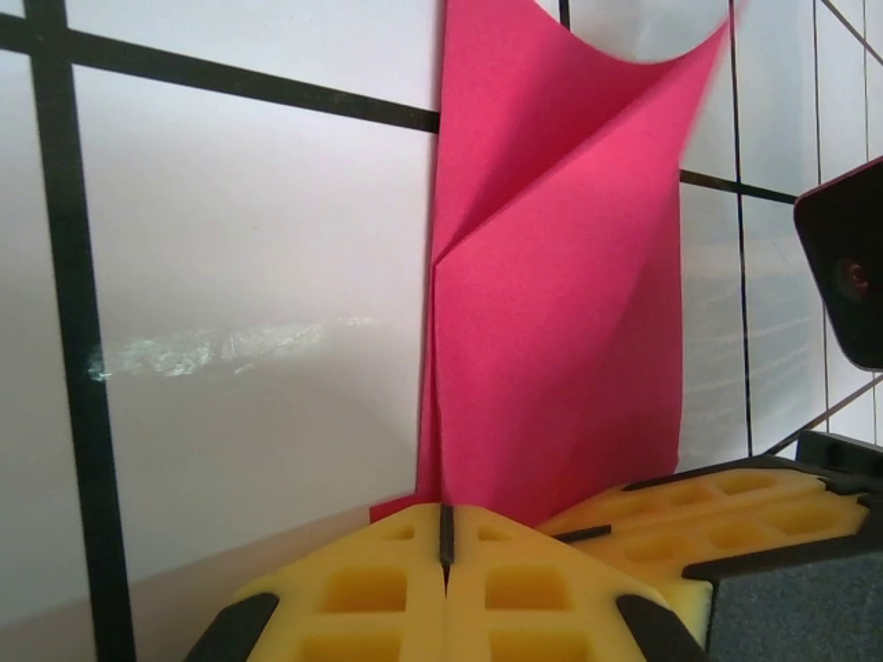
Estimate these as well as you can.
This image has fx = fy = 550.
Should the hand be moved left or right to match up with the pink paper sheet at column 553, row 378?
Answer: Right.
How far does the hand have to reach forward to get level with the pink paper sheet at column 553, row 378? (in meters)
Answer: 0.033 meters.
